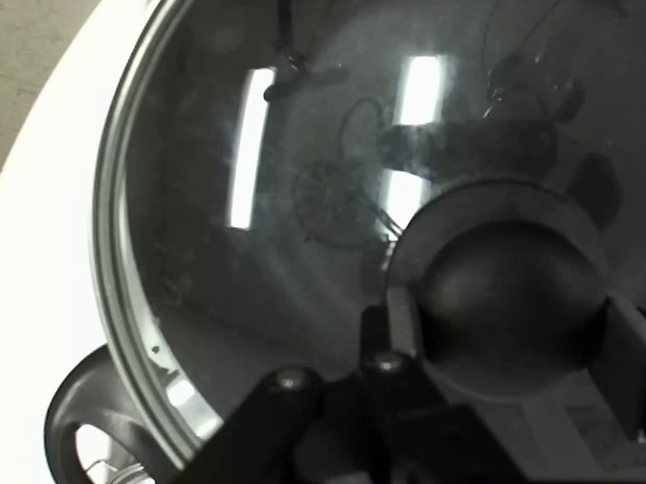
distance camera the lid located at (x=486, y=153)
0.203 metres, roughly.
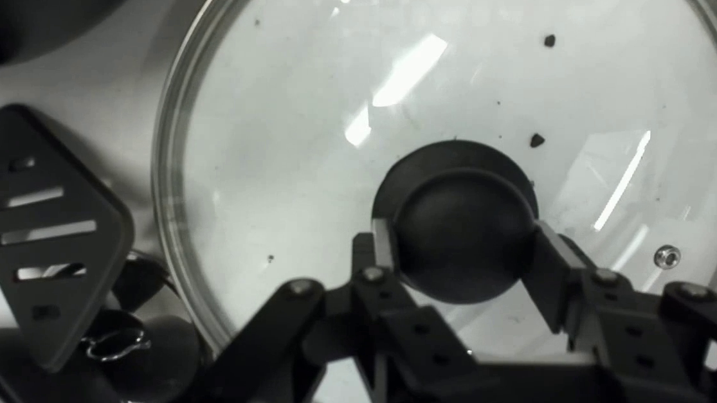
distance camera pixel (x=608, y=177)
0.197 metres, roughly.
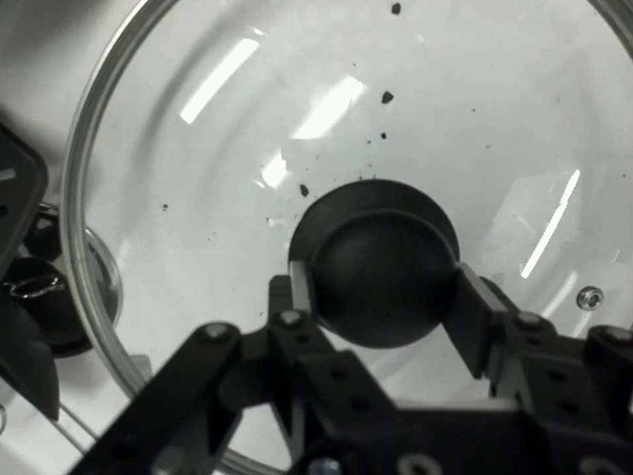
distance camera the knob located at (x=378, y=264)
0.163 metres, roughly.
